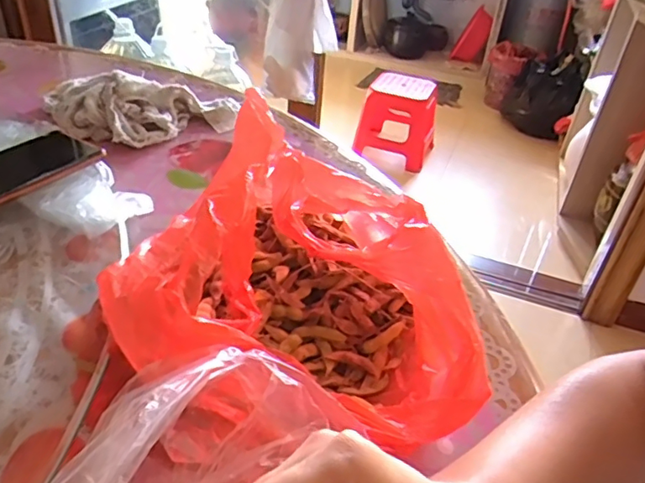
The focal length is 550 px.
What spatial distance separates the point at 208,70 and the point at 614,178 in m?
1.286

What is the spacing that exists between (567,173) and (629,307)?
0.744 m

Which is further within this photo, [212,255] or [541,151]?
[541,151]

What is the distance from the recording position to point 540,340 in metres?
1.537

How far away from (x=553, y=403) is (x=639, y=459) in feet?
0.202

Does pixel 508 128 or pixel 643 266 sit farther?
pixel 508 128

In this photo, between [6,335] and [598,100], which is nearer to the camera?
[6,335]

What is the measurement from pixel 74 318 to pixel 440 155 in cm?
195.9

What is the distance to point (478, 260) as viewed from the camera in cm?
172.8

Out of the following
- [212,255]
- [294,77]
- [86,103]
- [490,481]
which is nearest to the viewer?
[490,481]

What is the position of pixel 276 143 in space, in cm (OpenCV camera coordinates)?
(-3.5, -7.5, 42.0)

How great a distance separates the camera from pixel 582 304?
154.8 cm

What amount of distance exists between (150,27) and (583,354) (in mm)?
1680

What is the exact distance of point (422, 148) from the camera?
215.2 cm

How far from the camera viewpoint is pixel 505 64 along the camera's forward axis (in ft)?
8.457

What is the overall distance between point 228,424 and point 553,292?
1506 mm

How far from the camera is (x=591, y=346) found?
1.501 m

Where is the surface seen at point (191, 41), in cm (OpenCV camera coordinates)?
(-42.7, -65.5, 179.0)

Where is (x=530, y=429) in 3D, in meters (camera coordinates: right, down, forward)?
(0.110, 0.100, 0.289)

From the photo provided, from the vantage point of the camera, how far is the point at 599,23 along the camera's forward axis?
8.203ft

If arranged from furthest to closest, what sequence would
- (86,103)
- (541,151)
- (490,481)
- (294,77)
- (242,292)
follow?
(541,151) > (294,77) > (86,103) > (242,292) > (490,481)

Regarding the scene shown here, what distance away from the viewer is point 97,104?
2.020 ft

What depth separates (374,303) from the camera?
0.414 m
